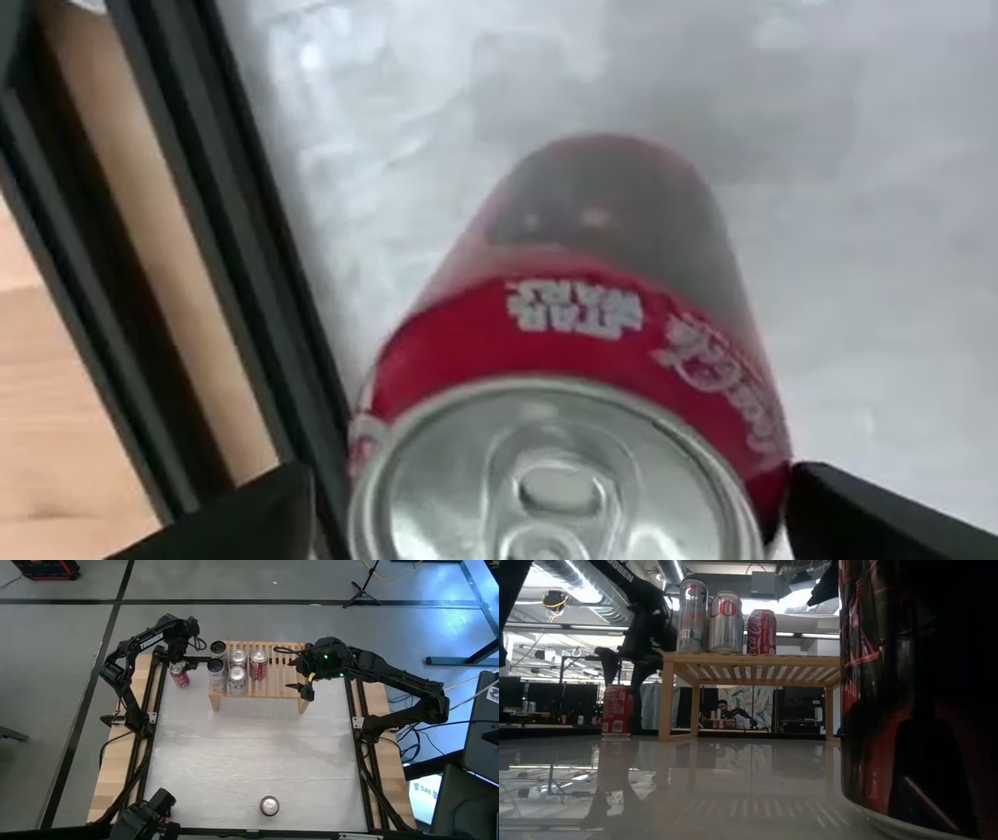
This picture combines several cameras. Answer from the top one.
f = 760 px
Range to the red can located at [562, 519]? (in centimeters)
Maybe 9.4 cm.
